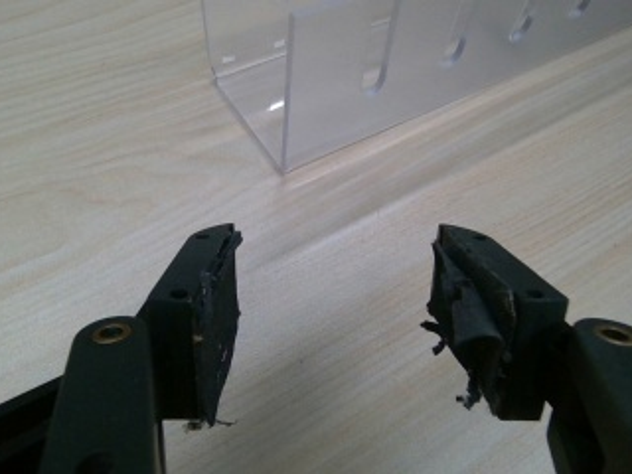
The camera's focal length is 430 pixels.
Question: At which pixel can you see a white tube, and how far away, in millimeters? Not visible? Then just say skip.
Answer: skip

Question: Find a rack and give the pixel. Not visible? Then just say skip.
Answer: (281, 162)

Question: The surface at (372, 117) is how far from the camera (millimeters)?
Answer: 180 mm

Question: From this vantage point, how far off is the surface at (474, 162) (millimeters)?
Answer: 188 mm

